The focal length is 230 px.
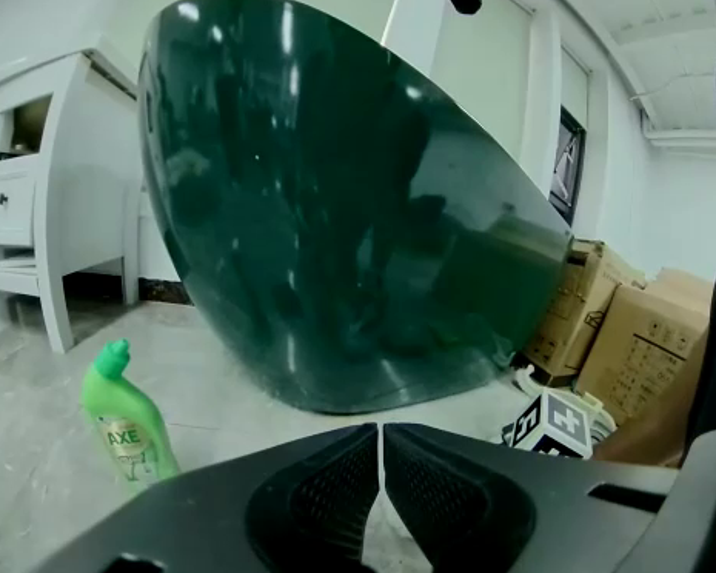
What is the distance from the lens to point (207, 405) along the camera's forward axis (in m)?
0.38

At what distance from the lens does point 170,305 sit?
774 mm

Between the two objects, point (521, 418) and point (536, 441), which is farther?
point (521, 418)

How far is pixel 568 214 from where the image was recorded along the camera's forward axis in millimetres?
1487

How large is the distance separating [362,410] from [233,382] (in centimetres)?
29.9

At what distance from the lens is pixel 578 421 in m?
0.15

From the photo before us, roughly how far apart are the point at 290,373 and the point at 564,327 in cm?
82.4

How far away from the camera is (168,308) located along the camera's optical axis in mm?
752

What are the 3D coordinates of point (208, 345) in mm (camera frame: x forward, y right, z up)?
(593, -429, -161)

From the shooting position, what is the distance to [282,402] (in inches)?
17.36

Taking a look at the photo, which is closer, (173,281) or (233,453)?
(233,453)

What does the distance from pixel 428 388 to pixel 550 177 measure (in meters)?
1.40

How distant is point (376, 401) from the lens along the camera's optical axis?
0.43 meters

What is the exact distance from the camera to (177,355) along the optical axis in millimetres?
514

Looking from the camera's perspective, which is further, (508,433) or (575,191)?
(575,191)

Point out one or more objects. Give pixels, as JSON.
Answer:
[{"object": "tub", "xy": [344, 227]}, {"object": "white cabinet", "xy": [20, 180]}]

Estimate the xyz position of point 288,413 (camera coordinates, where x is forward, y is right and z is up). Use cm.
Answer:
(41.4, -14.2, -25.0)

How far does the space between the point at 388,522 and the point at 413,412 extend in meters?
0.26
